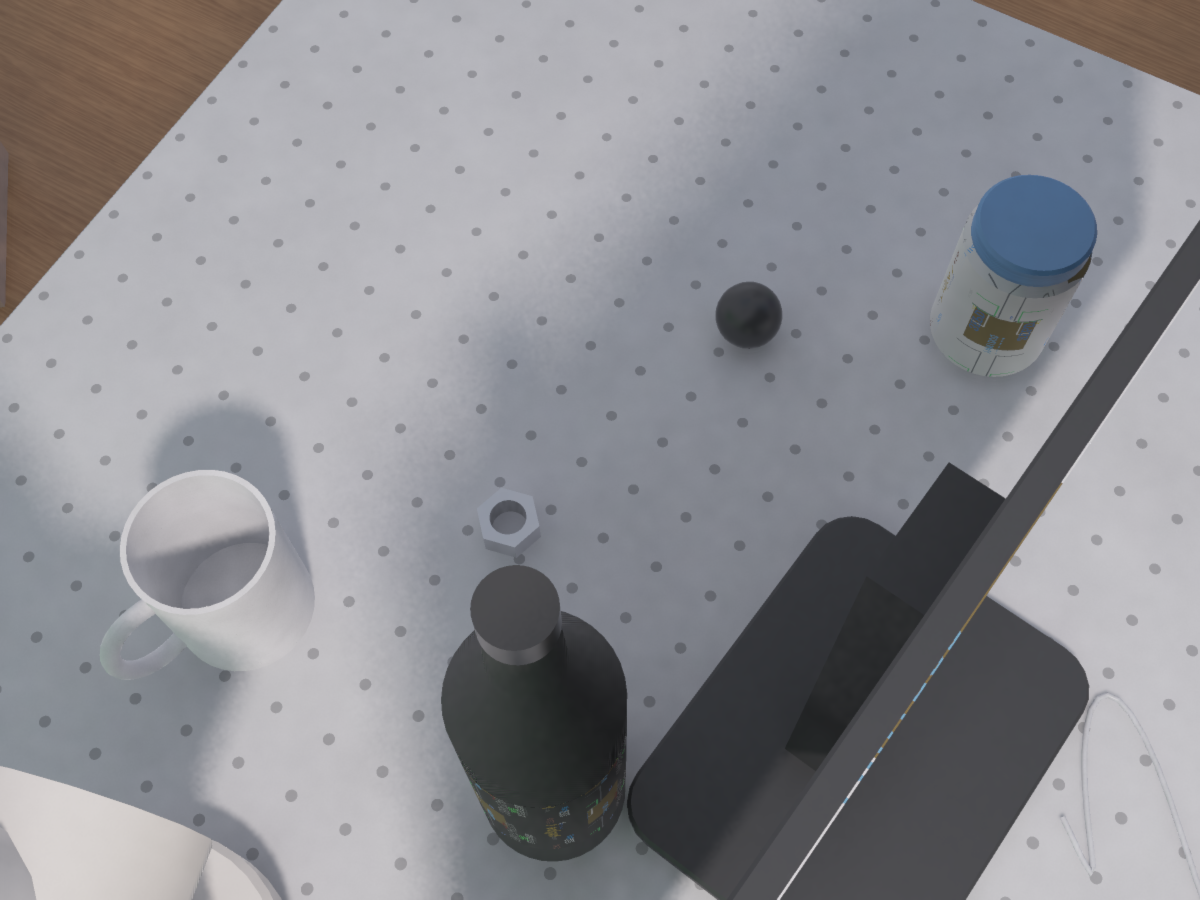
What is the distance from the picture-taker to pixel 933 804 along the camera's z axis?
727 millimetres

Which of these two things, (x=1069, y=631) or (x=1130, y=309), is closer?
(x=1069, y=631)

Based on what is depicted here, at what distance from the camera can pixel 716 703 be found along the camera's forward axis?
29.55 inches

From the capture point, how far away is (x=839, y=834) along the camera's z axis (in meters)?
0.721

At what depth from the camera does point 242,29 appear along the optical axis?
217.0 centimetres

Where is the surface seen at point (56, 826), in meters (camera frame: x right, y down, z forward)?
(-0.198, 0.137, 0.514)

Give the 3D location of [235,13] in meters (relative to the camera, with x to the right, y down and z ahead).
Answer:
(-0.565, -0.677, 2.184)

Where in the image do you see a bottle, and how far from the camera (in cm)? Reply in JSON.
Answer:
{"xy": [538, 718], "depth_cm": 52.8}

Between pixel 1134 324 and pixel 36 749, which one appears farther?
pixel 36 749

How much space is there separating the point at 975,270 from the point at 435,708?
0.375 metres

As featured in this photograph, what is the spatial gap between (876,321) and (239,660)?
1.384 feet

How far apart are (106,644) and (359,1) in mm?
494

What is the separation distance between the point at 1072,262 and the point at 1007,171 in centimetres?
18.4

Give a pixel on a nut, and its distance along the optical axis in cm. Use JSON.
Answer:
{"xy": [504, 505], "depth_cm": 80.0}

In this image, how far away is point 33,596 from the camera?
2.595ft

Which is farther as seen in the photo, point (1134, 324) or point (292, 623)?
point (292, 623)

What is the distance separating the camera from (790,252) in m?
0.879

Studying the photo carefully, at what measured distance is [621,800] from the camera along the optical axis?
0.709 metres

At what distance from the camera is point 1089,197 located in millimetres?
894
